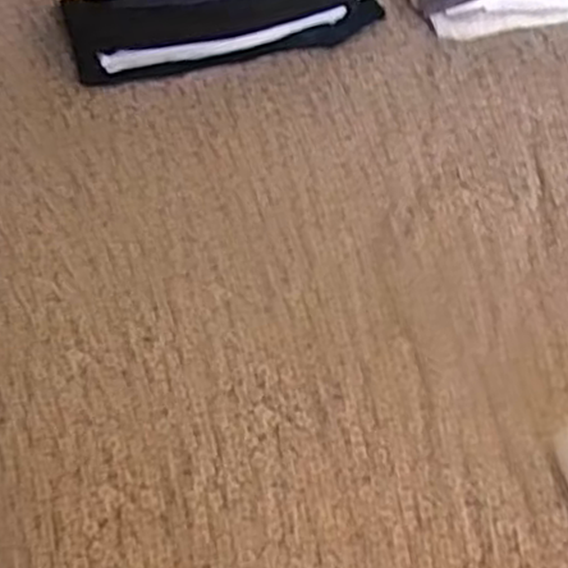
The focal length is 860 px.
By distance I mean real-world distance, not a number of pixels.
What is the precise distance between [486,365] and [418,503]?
0.12m

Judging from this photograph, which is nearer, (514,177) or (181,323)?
(181,323)

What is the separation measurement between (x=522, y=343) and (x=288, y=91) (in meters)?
0.34

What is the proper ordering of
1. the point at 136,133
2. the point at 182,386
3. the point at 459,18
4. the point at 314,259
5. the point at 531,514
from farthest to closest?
the point at 459,18
the point at 136,133
the point at 314,259
the point at 182,386
the point at 531,514

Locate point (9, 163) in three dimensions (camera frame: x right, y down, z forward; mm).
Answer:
(-244, -109, 781)

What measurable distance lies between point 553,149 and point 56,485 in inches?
19.14

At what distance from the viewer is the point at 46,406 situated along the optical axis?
24.81 inches

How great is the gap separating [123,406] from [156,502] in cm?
7.5

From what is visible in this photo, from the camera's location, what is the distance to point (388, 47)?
33.83 inches

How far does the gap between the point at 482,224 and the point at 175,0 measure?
35.9 centimetres

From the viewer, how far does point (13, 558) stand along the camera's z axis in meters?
0.59

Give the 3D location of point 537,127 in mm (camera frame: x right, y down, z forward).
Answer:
(232, -142, 768)

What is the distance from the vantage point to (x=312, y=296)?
672mm

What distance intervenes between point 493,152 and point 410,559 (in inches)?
14.44

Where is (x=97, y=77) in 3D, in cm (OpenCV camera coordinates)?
(-18.3, -20.3, 84.6)

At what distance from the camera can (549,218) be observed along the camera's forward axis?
0.70 m

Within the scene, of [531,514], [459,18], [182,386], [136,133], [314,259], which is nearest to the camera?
[531,514]

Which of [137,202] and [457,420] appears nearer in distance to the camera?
[457,420]

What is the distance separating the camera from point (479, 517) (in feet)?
1.84

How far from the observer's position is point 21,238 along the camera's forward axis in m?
0.72

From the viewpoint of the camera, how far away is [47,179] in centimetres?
75.7

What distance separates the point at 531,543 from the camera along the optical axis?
54.7 cm

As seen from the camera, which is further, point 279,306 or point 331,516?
point 279,306
